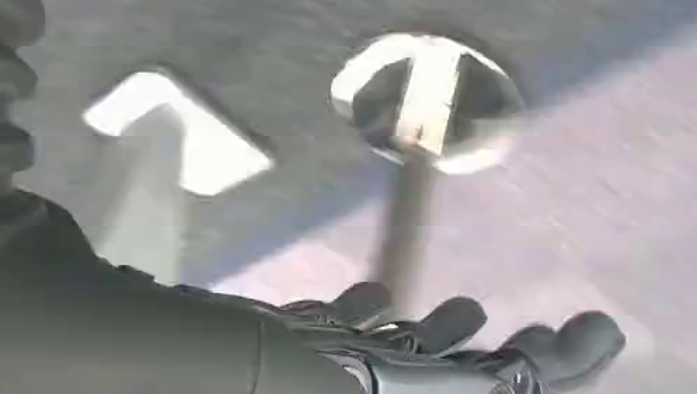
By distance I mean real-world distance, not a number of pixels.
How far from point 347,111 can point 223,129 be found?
32.3cm

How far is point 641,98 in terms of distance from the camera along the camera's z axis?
1.093 meters

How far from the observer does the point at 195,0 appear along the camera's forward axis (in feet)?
3.941

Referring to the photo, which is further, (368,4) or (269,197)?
(269,197)

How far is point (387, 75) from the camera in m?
1.207

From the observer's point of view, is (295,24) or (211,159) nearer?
(295,24)

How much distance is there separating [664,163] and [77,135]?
4.571 ft

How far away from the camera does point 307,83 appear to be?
129.0cm

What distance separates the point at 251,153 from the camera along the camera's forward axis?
1.510m

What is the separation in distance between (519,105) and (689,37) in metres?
0.336

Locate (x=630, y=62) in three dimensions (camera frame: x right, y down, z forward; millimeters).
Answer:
(514, -247, 1041)

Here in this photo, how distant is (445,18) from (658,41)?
1.246 ft

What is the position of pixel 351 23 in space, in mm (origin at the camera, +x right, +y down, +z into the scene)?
(9, -327, 1143)

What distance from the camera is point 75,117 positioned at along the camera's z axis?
5.109 feet

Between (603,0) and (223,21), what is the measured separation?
2.347 feet

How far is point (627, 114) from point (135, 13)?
996mm

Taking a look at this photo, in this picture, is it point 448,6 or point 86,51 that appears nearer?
point 448,6

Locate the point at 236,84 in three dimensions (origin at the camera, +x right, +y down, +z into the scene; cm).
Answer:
(-23.4, -24.2, 134.3)

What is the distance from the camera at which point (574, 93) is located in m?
1.128

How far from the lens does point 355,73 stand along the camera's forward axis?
122.0 cm

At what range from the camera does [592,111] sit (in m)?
1.148
